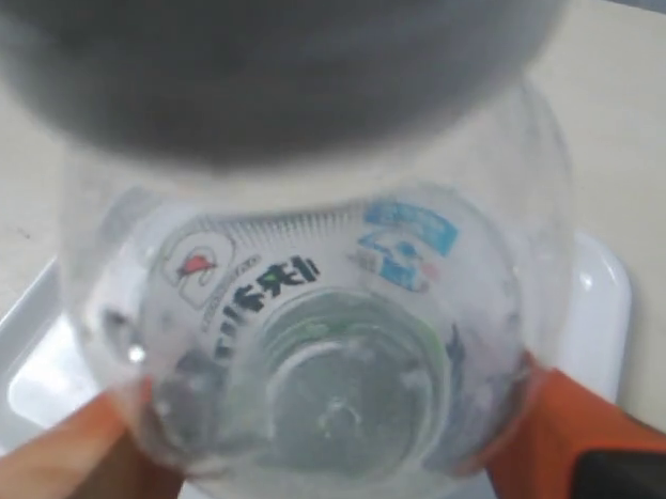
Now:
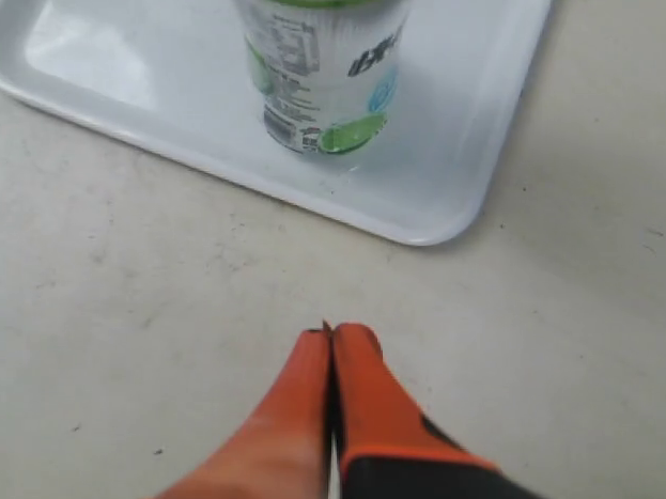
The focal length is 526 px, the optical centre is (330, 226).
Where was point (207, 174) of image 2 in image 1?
out of view
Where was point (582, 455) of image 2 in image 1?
out of view
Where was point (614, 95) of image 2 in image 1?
out of view
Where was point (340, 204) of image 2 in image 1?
out of view
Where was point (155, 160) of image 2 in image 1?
out of view
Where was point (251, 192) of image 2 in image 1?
out of view
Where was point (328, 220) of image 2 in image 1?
out of view
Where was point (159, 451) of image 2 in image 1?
out of view
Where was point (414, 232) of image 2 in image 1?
out of view
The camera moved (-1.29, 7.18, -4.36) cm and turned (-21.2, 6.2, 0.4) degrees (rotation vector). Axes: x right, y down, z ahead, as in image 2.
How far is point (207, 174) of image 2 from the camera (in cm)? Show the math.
Same point in image 1: out of view, so can't triangulate
Depth: about 25.3 cm
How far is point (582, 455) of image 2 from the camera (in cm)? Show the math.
Same point in image 1: out of view, so can't triangulate
Depth: about 23.8 cm
